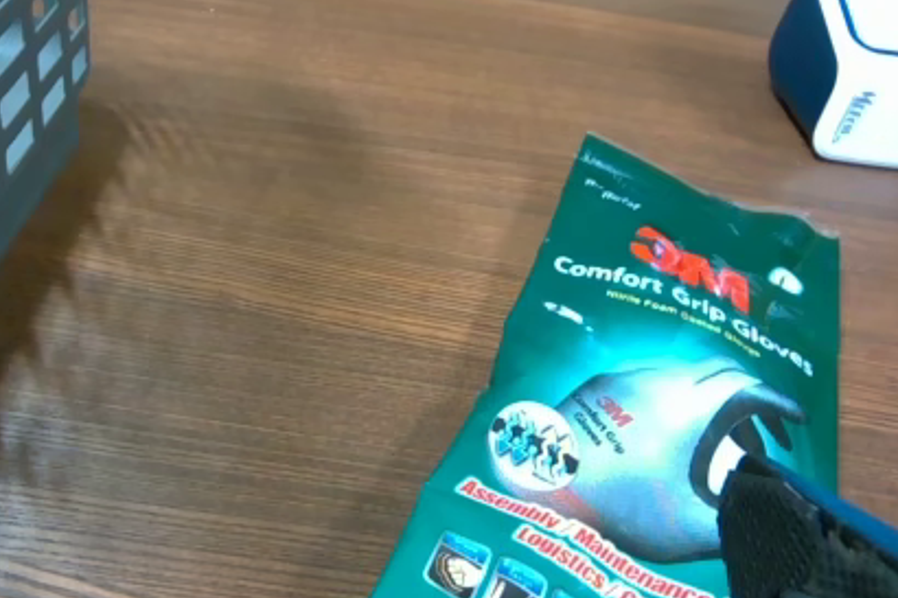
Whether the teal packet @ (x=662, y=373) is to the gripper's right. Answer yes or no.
Yes

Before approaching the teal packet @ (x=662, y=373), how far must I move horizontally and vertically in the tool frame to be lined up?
Right: 4.6 in, down: 3.6 in

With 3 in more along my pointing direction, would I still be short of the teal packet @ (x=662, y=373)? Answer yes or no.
Yes

